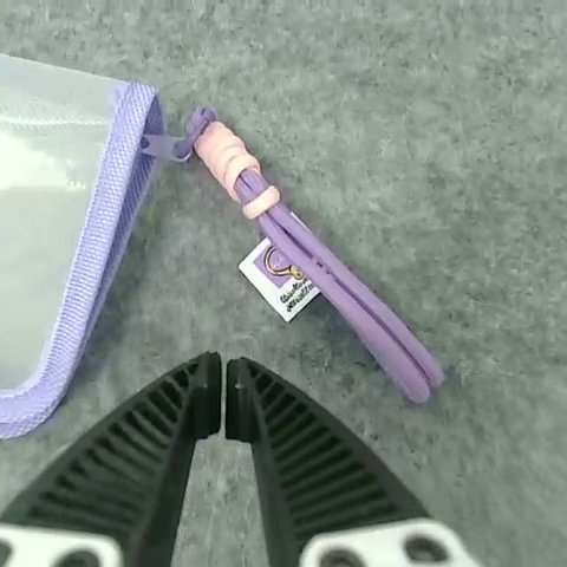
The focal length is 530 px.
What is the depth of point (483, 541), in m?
0.17
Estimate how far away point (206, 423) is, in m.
0.12
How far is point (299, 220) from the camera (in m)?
0.19
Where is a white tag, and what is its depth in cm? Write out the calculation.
Pixel: (285, 285)
Opposite edges: (250, 253), (304, 307)
Apparent span = √((304 - 250)² + (307 - 253)²) = 76 px
True span ≈ 2.9 cm
Depth = focal length · true span / apparent span = 530 · 2.9 / 76 = 20.2 cm
